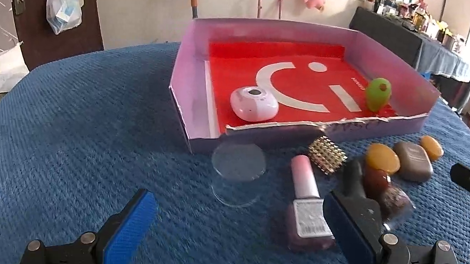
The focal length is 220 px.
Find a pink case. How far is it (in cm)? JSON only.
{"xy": [254, 108], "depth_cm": 20.6}
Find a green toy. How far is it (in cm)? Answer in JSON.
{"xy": [378, 94], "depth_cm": 23.1}
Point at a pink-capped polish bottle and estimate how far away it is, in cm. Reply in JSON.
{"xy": [305, 210], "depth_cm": 13.3}
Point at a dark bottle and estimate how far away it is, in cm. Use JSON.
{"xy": [358, 192], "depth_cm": 14.7}
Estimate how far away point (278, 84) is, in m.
0.289
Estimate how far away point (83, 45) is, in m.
0.940
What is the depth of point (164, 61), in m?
0.333
